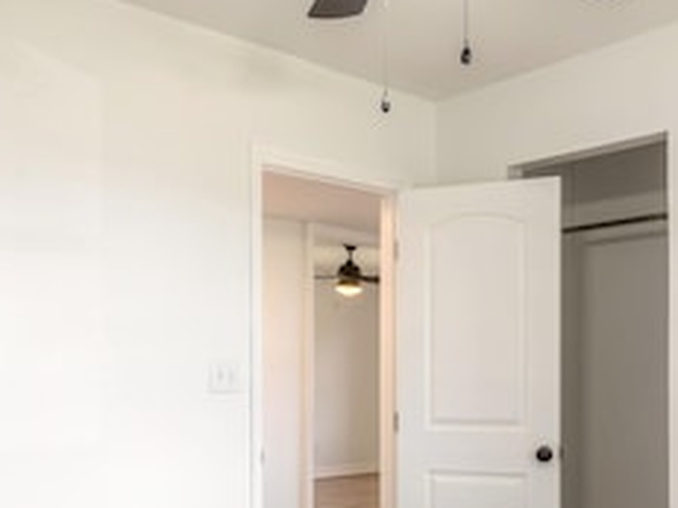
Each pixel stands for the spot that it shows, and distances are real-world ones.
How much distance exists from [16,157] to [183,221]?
0.62 m

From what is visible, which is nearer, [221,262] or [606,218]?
[221,262]

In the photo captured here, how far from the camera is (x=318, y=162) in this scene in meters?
3.75

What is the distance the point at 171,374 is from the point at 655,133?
2108 mm

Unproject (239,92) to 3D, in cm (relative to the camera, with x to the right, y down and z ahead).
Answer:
(-38, -62, 354)

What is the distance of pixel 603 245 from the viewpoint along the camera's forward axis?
14.8 ft

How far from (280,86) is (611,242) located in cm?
199

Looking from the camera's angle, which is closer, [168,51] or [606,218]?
[168,51]

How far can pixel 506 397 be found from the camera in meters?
3.61

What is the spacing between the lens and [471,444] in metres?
3.67

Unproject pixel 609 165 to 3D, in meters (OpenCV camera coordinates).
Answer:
(1.46, -0.45, 4.49)

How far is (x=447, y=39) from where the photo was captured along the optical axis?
349 cm

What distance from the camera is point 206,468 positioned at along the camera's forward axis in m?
3.25

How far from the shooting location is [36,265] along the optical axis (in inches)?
117

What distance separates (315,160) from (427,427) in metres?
1.30

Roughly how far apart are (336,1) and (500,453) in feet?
6.94

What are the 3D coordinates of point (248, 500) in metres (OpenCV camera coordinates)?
(-0.36, 1.01, 3.33)

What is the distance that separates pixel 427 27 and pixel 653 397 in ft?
7.29

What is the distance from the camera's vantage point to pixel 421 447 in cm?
378

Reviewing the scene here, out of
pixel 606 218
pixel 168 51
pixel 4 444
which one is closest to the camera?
pixel 4 444

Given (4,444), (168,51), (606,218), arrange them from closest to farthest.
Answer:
(4,444) → (168,51) → (606,218)

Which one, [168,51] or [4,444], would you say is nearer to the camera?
[4,444]

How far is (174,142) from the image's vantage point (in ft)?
11.0
